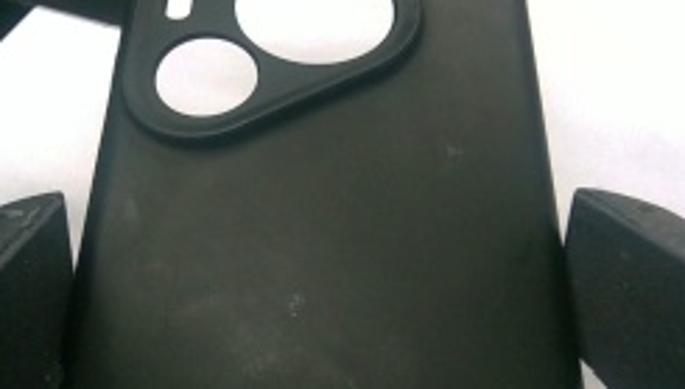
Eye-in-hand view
distance from the phone case near (311, 323) to point (429, 60)	5 centimetres
the phone case near (311, 323) camera depth	8 centimetres
point (566, 205) vs point (471, 82) closest	point (471, 82)
point (566, 138) observed depth	20 centimetres
estimated depth of point (233, 163)	9 centimetres
